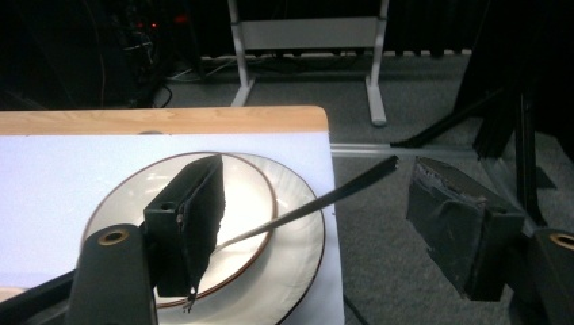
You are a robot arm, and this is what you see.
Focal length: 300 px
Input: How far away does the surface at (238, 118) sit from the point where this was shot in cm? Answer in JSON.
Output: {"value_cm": 43.6}
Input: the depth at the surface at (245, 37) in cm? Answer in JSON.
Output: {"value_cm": 162.7}
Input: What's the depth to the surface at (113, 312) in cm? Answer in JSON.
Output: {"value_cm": 4.6}
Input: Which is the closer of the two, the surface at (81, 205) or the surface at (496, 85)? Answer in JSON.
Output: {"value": "surface at (81, 205)"}
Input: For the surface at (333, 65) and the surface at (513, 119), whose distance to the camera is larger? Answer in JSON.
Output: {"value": "surface at (333, 65)"}
